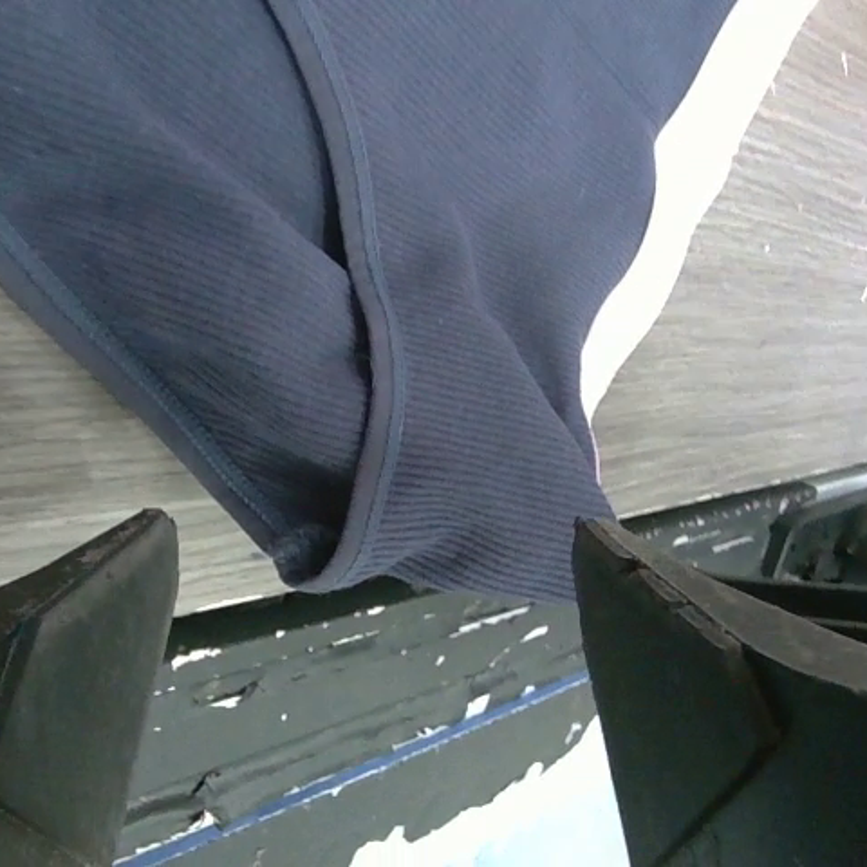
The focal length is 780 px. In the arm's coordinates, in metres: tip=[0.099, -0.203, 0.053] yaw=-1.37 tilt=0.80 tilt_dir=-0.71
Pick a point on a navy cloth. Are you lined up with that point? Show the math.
Navy cloth: pixel (297, 197)
Where the gripper would land if it went straight down: (309, 492)
Error right in the picture ≈ 0.012 m
Error up in the picture ≈ 0.058 m
Picture right, in the arm's axes = (cos(yaw), sin(yaw)) = (cos(-1.37), sin(-1.37)) = (0.199, -0.980)
Picture up, in the arm's axes = (-sin(yaw), cos(yaw)) = (0.980, 0.199)
Move = error right * picture right + error up * picture up = 0.012 * (0.199, -0.980) + 0.058 * (0.980, 0.199) = (0.059, 0.000) m
New position = tip + move = (0.099, -0.203) + (0.059, 0.000) = (0.158, -0.203) m
Distance to move = sqrt(0.059^2 + 0.000^2) = 0.059 m
Lined up (within 0.02 m)? 0.059 >= 0.02, so no
